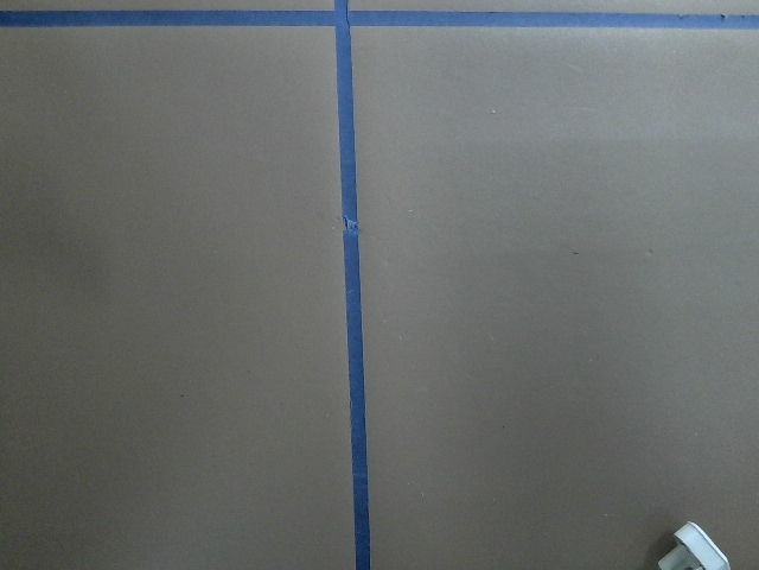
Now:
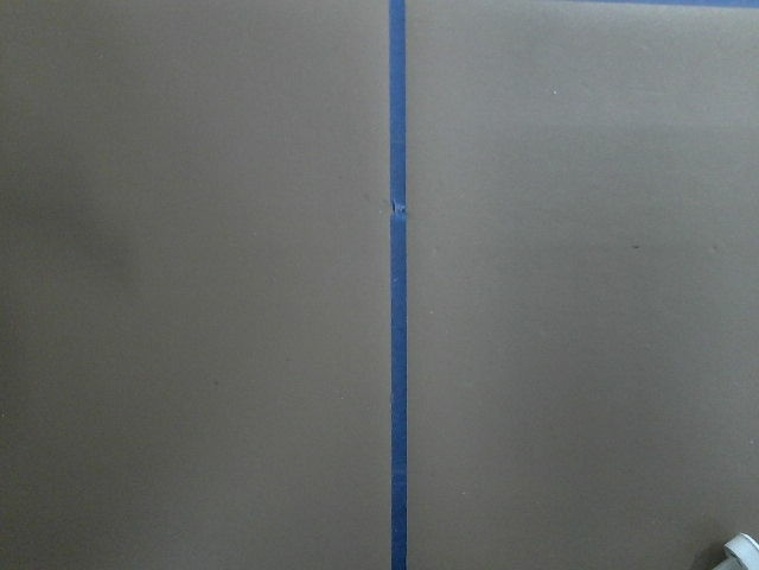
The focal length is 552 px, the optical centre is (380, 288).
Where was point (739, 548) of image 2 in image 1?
[687, 536]
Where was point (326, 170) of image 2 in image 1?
[281, 190]
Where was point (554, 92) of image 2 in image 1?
[493, 111]
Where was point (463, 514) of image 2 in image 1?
[422, 514]
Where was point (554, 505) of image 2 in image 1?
[510, 501]
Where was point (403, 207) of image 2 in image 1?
[355, 222]
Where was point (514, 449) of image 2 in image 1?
[469, 449]
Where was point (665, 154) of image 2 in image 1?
[600, 166]
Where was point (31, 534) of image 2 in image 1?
[5, 548]
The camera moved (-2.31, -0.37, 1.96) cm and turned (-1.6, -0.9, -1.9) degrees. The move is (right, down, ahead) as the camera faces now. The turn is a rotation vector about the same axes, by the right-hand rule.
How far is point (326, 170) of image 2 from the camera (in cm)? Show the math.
In image 1: (281, 190)
Lens distortion: small
With the camera's turn undone = (281, 190) rotated by (1.6, 0.9, 1.9) degrees = (293, 171)
Parallax in x = 293 − 326 = -33 px
Pixels from centre = 293 − 380 = -87 px
Depth = (focal length × move right − pixels from centre × move ahead) ÷ parallax = (552 × (-2.31) − (-87) × 1.96) ÷ (-33) = (-1275.12 − (-170.52)) ÷ (-33) = -1104.6 ÷ (-33) = 33.5 cm
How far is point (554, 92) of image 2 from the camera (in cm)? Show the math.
In image 1: (493, 111)
Lens distortion: small
With the camera's turn undone = (493, 111) rotated by (1.6, 0.9, 1.9) degrees = (509, 97)
Parallax in x = 509 − 554 = -45 px
Pixels from centre = 509 − 380 = 129 px
Depth = (focal length × move right − pixels from centre × move ahead) ÷ parallax = (552 × (-2.31) − 129 × 1.96) ÷ (-45) = (-1275.12 − 252.84) ÷ (-45) = -1527.96 ÷ (-45) = 34.0 cm
